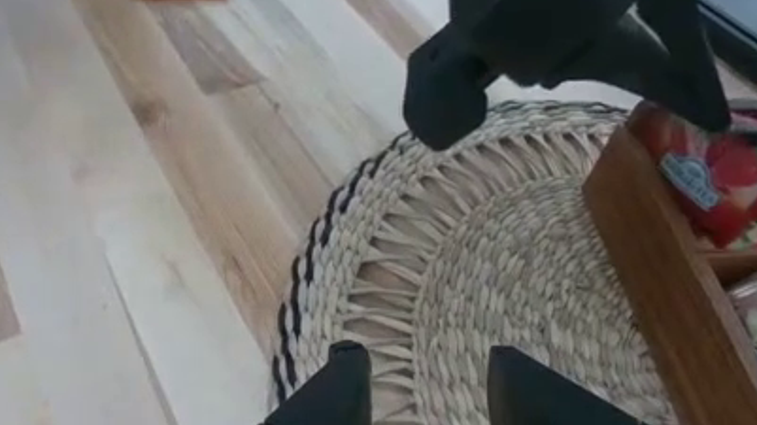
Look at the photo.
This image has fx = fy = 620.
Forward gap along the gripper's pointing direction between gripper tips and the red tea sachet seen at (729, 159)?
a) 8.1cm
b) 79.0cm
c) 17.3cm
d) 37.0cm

c

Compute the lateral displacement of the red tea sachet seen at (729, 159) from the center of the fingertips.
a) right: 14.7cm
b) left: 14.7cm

a

